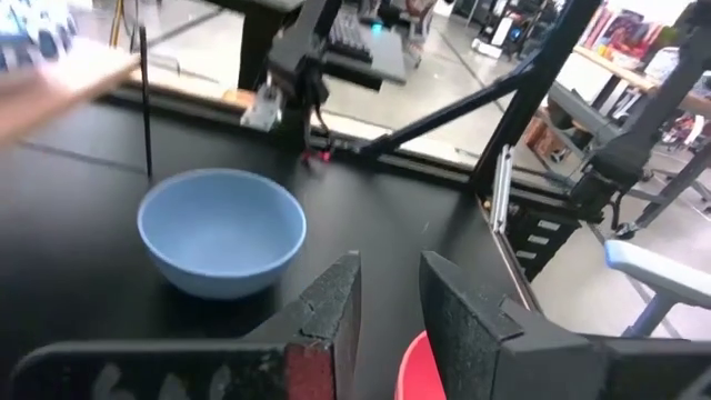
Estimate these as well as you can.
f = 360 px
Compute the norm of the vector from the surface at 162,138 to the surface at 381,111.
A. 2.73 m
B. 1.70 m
A
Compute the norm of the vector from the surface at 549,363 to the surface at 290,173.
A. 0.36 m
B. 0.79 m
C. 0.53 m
C
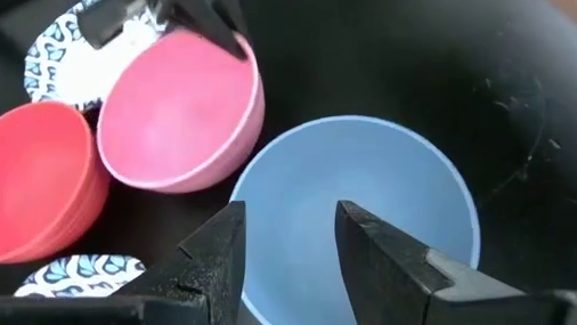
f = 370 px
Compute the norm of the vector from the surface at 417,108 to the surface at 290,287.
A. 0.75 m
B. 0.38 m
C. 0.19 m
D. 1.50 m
C
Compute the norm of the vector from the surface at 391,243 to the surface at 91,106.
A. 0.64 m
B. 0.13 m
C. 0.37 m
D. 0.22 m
C
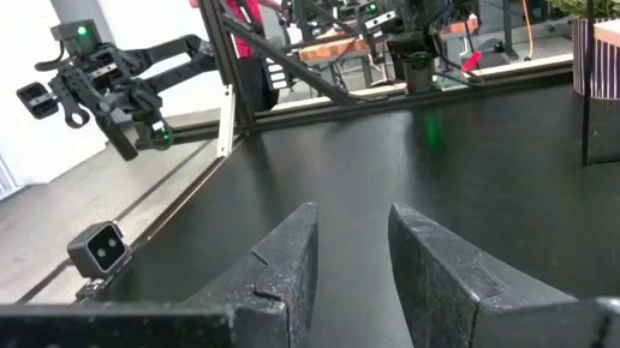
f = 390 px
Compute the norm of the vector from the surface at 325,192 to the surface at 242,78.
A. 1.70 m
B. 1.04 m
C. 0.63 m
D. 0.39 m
D
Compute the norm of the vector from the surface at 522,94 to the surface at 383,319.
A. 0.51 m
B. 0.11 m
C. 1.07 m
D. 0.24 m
A
